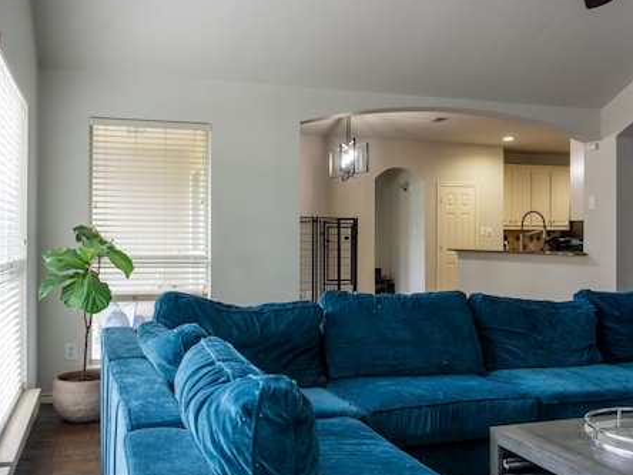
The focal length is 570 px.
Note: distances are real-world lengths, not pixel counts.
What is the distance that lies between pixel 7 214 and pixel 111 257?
2.28 feet

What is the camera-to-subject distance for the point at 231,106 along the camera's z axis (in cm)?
450

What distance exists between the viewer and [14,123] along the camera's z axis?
3.18 m

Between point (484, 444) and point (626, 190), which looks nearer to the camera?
point (484, 444)

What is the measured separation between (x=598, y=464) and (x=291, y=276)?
9.97 feet

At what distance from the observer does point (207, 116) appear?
14.6ft

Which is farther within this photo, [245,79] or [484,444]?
[245,79]

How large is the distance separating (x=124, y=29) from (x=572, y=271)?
4.55 metres

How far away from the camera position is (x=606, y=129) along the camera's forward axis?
559 cm

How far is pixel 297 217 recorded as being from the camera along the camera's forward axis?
15.3 feet

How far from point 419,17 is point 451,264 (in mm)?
4852

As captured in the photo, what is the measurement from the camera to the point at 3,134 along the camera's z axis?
9.25 feet

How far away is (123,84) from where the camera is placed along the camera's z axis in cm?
423

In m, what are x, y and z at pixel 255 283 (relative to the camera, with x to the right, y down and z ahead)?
(-0.49, 0.37, 4.53)

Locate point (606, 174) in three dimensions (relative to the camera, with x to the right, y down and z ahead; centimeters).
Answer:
(271, -59, 556)

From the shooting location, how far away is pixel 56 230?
405 cm

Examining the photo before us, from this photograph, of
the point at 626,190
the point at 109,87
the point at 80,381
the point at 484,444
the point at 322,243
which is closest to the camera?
the point at 484,444

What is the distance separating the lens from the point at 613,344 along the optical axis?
351 centimetres

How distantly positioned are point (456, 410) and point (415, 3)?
280cm

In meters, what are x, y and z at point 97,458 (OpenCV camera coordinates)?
(-1.18, 1.20, 2.97)

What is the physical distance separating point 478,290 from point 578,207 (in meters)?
1.59

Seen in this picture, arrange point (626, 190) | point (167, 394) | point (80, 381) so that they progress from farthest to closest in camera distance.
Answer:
point (626, 190)
point (80, 381)
point (167, 394)

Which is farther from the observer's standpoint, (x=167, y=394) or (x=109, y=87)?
(x=109, y=87)
